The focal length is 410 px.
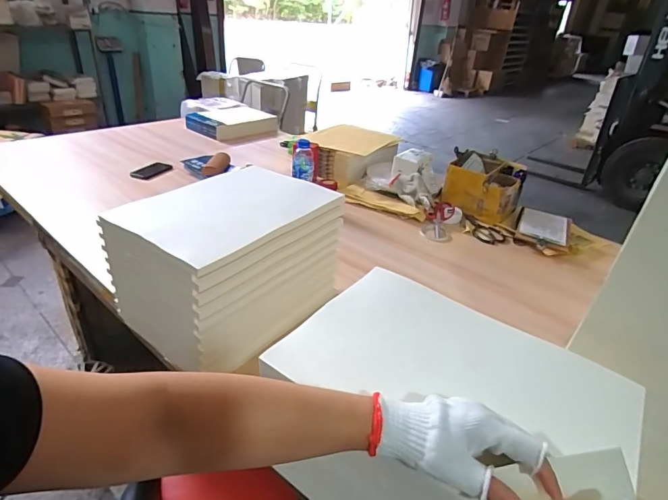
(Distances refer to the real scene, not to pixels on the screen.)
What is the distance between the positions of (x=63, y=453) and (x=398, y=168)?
4.225ft

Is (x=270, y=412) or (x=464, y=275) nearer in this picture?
(x=270, y=412)

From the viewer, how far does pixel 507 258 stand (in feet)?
3.714

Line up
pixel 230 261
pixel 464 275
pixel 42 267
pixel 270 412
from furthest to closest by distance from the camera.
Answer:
pixel 42 267 → pixel 464 275 → pixel 230 261 → pixel 270 412

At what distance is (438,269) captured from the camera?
1.092 metres

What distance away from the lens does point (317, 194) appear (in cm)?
81.1

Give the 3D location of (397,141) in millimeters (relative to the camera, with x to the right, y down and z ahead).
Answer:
(245, -424, 1591)

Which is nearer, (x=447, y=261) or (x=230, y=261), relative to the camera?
(x=230, y=261)

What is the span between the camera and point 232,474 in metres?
0.820

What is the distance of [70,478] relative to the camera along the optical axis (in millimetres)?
283

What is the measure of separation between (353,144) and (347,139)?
7.9 cm

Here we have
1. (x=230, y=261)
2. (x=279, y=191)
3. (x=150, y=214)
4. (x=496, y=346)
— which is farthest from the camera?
(x=279, y=191)

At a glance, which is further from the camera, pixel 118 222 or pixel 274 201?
pixel 274 201

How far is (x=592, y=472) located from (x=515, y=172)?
117.3 centimetres

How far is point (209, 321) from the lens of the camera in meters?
0.646

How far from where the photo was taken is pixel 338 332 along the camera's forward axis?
538mm

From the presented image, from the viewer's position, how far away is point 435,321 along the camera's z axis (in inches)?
21.99

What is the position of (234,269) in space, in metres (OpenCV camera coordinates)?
(-0.158, 0.032, 0.650)

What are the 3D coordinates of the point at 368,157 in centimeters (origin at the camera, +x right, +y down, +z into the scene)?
(12.4, -33.8, 149.1)

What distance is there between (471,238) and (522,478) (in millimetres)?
933

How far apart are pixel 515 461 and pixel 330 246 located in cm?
57.7

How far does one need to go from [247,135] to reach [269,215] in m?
1.295

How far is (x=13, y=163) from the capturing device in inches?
58.02
